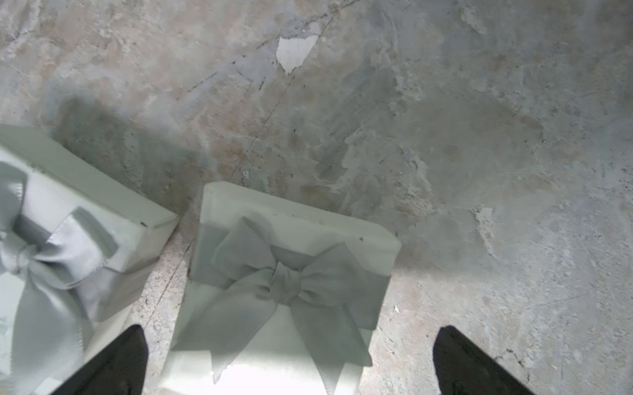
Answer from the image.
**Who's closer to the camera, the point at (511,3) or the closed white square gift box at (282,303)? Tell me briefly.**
Closer: the closed white square gift box at (282,303)

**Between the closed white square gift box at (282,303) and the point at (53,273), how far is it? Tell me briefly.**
Roughly 8.2 cm.

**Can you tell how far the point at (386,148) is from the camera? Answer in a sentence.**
The camera is 14.5 cm from the point at (386,148).

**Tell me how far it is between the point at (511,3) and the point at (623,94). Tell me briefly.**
Straight line: 6.9 cm.

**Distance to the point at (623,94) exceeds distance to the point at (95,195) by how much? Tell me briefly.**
5.3 cm farther.

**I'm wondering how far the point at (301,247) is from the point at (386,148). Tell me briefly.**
Roughly 6.8 cm in a straight line.

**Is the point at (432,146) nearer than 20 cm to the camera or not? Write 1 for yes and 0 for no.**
1

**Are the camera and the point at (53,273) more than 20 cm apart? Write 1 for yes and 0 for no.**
0

